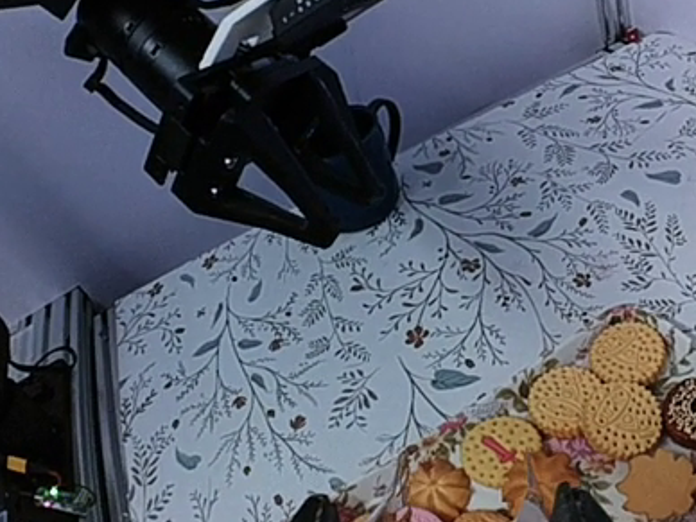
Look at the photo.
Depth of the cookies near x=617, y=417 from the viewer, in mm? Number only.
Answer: 309
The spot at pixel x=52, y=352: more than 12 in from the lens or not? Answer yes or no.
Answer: yes
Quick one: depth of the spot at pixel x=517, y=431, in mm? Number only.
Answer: 341
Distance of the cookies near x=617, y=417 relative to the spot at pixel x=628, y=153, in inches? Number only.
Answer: 11.1
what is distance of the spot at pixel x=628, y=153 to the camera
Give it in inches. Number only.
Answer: 19.6
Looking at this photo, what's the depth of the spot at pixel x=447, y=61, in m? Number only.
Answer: 0.659
